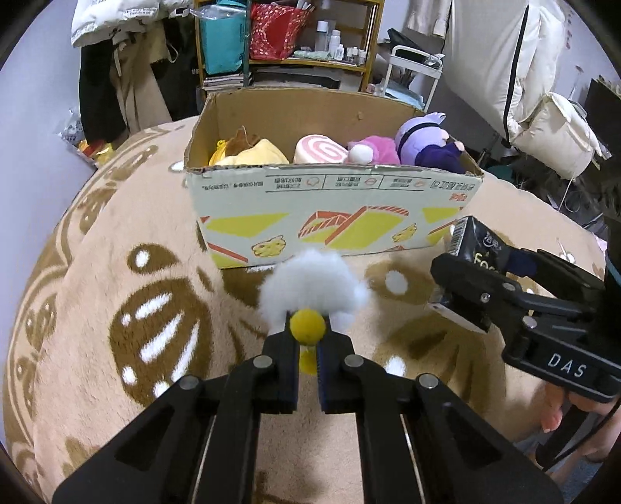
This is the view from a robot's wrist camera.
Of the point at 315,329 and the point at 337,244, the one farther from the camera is the point at 337,244.
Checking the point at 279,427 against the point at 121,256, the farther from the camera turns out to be the point at 121,256.
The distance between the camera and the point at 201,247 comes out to 21.6 centimetres.
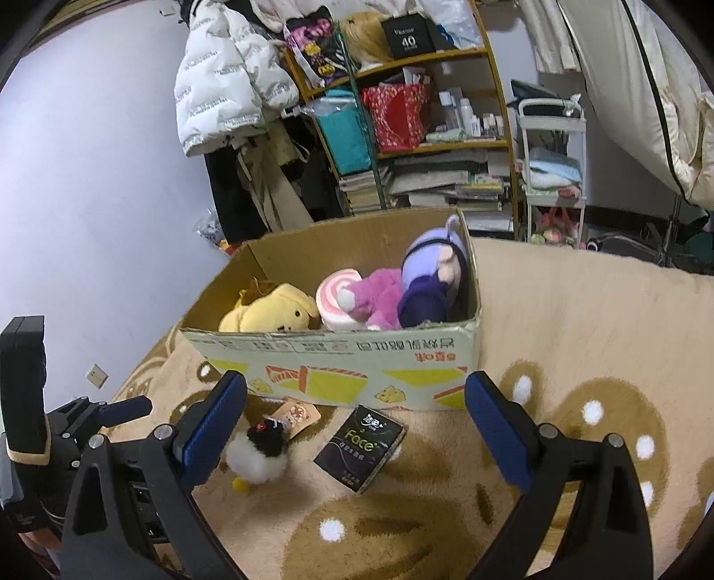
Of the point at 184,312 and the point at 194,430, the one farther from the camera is the point at 184,312.
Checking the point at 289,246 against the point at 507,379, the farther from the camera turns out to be the point at 289,246.
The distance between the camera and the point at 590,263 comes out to 25.8 centimetres.
